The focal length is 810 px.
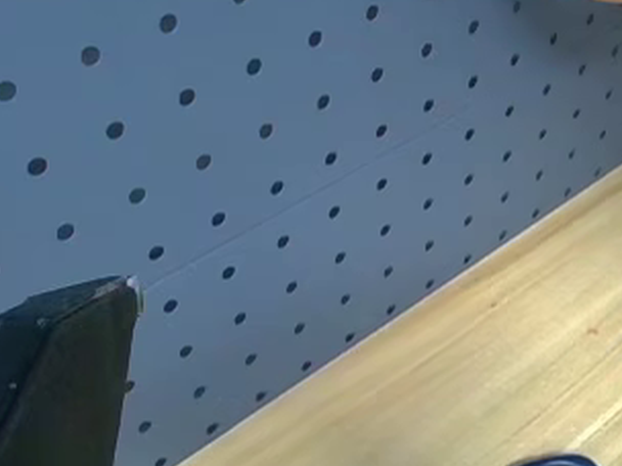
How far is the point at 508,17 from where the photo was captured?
12.30 inches

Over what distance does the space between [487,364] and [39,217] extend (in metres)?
0.199

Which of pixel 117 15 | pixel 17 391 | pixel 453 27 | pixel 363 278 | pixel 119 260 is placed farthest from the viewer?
pixel 363 278

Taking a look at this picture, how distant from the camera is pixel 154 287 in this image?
0.899 feet

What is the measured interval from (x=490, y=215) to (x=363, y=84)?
11.9cm

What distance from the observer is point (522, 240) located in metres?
0.396

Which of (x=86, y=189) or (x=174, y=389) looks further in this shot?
(x=174, y=389)

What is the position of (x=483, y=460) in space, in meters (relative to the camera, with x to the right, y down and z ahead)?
(0.068, 0.089, 0.313)

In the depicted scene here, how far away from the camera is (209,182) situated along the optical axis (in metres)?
0.266

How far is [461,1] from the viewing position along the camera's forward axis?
0.293 metres

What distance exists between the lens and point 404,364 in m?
0.349

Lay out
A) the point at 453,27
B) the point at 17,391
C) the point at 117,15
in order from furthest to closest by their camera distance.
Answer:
1. the point at 453,27
2. the point at 117,15
3. the point at 17,391

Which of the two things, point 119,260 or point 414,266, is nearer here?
point 119,260

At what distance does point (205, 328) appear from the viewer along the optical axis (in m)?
0.299

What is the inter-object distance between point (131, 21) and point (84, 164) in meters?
0.043

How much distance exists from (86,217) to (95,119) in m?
0.032

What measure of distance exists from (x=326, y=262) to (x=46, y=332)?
0.796 feet

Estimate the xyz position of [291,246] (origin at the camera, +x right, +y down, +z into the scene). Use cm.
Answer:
(-0.7, 0.5, 30.4)

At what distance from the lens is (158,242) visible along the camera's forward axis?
0.266 meters

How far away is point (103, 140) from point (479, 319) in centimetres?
19.8

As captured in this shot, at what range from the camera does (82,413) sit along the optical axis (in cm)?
8.6

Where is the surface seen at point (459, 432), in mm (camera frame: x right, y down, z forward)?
(60, 81, 324)
